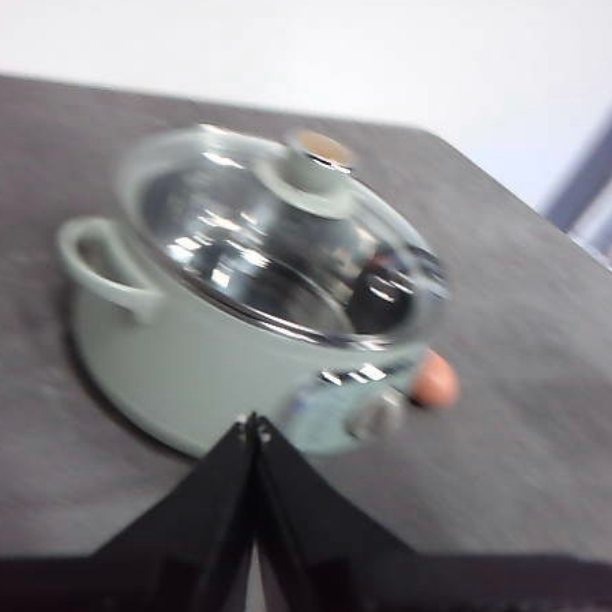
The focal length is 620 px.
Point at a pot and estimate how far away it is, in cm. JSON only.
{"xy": [284, 340], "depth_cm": 32.8}
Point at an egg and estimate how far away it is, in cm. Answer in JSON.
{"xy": [435, 387], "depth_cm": 52.9}
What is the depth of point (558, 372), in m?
0.666
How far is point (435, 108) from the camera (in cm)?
120.9
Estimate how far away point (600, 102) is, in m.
1.471
